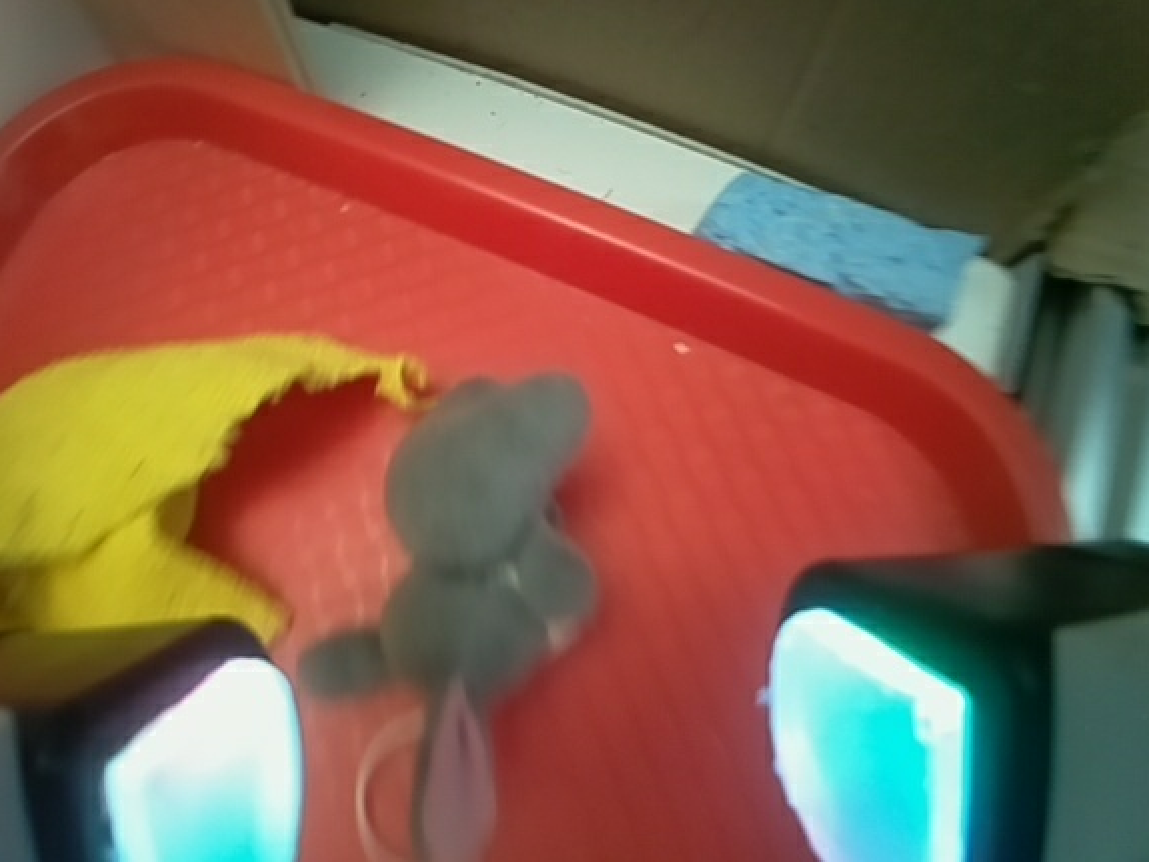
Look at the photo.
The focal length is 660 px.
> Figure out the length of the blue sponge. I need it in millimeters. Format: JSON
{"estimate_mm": 63}
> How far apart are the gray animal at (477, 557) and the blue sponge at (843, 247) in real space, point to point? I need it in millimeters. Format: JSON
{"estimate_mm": 119}
